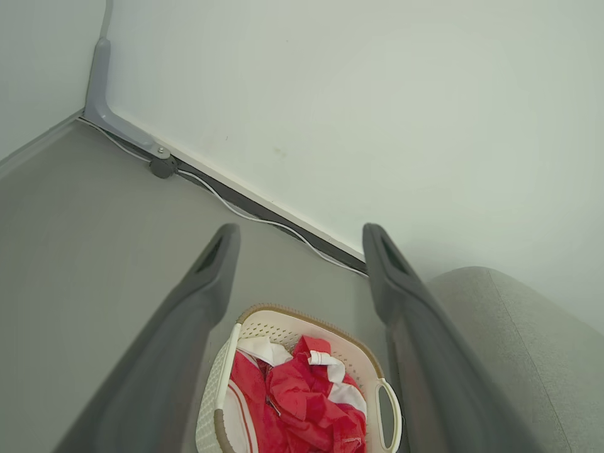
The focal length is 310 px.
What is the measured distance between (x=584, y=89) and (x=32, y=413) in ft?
3.149

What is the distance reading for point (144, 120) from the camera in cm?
63.1

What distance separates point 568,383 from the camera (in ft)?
1.514

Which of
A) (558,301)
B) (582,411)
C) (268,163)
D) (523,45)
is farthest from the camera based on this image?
(558,301)

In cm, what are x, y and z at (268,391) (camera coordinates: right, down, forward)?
(-4.8, 23.8, 44.4)

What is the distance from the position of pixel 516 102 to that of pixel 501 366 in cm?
46.0

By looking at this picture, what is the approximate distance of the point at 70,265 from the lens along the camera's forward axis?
458 millimetres

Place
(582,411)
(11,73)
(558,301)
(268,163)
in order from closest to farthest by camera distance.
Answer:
(11,73)
(582,411)
(268,163)
(558,301)

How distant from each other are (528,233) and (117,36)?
98.0 cm

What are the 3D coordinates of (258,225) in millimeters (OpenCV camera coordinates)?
(-107, -2, 753)

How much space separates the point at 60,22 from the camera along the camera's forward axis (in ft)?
1.295

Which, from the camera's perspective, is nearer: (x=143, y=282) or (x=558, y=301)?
(x=143, y=282)

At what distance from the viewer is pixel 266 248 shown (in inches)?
28.46

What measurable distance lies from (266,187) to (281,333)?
0.353 m

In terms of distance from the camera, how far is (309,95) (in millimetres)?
578

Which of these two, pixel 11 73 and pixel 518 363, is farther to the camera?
pixel 518 363

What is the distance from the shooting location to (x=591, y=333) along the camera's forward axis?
25.27 inches

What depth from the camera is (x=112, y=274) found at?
1.603ft

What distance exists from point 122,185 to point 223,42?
33.7cm

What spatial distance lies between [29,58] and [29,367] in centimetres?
40.5

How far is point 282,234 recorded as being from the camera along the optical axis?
78.4 centimetres

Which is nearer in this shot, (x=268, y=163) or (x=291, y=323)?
(x=291, y=323)

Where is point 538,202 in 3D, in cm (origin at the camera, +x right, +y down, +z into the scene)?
(53.0, -5.3, 69.2)
